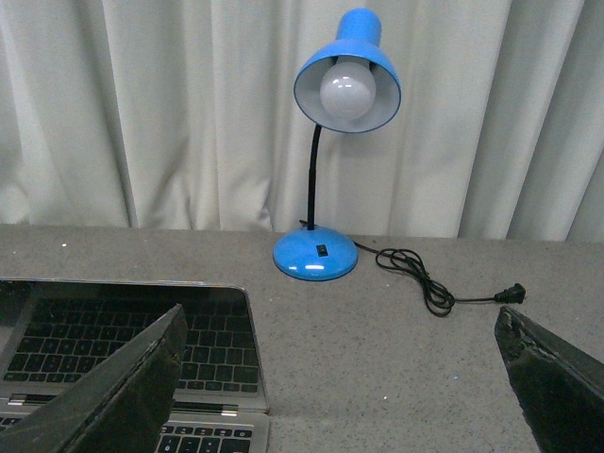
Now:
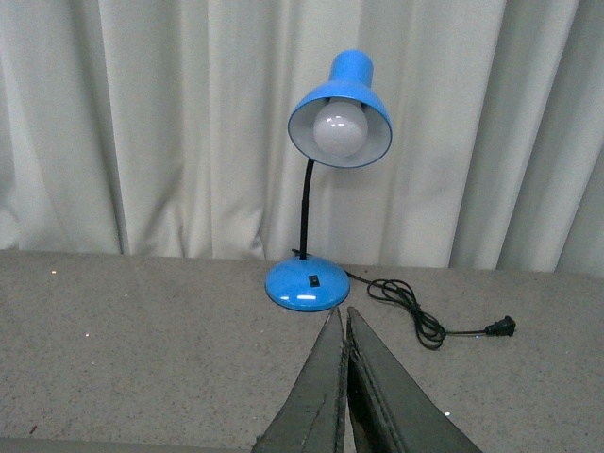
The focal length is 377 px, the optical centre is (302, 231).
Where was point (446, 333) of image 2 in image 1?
[455, 301]
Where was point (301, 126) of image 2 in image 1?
[307, 89]
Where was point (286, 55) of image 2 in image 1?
[291, 18]
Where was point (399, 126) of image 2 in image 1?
[408, 92]
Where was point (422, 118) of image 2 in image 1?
[432, 83]
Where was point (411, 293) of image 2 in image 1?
[419, 262]
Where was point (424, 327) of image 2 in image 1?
[432, 294]
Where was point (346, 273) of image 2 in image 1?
[354, 243]
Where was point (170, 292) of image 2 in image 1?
[179, 263]
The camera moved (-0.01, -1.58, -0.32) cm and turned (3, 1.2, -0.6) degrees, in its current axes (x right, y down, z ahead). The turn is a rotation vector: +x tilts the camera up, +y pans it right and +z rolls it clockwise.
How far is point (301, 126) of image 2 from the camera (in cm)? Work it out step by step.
In image 1: (307, 89)
Lens distortion: small
With the camera's turn undone = (307, 89) rotated by (-3, -1.2, 0.6) degrees = (300, 111)
Parallax in y = 111 - 126 = -15 px
Pixels from centre = 111 - 231 = -120 px
Depth = (focal length × move down - pixels from centre × move ahead) / parallax = (377 × (-1.58) - (-120) × (-0.32)) / (-15) = (-595.66 - 38.4) / (-15) = -634.06 / (-15) = 42.3 cm
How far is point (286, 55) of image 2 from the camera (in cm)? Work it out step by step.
In image 1: (291, 18)
Lens distortion: small
With the camera's turn undone = (291, 18) rotated by (-3, -1.2, 0.6) degrees = (286, 43)
Parallax in y = 43 - 55 = -12 px
Pixels from centre = 43 - 231 = -188 px
Depth = (focal length × move down - pixels from centre × move ahead) / parallax = (377 × (-1.58) - (-188) × (-0.32)) / (-12) = (-595.66 - 60.16) / (-12) = -655.82 / (-12) = 54.7 cm
